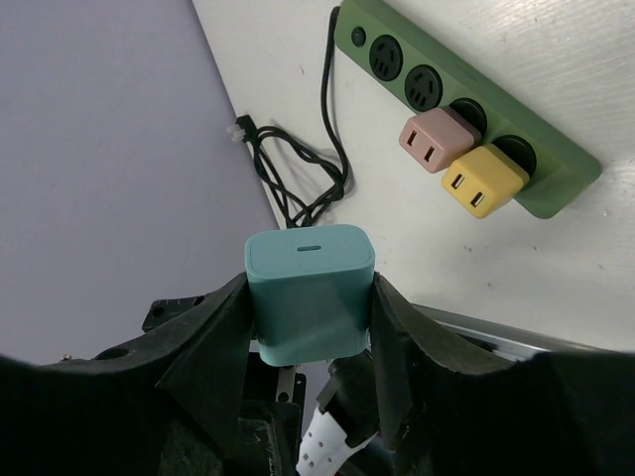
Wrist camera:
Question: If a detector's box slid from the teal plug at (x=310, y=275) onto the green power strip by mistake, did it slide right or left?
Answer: Right

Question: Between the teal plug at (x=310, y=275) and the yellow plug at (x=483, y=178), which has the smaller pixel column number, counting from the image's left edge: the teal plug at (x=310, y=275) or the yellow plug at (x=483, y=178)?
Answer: The teal plug

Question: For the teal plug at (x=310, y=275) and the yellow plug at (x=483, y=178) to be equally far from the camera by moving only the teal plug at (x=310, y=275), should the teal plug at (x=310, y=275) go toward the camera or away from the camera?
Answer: Away from the camera

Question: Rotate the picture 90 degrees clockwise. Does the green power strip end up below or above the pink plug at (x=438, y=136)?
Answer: Below

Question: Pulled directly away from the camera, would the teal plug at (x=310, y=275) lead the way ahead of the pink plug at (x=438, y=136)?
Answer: No

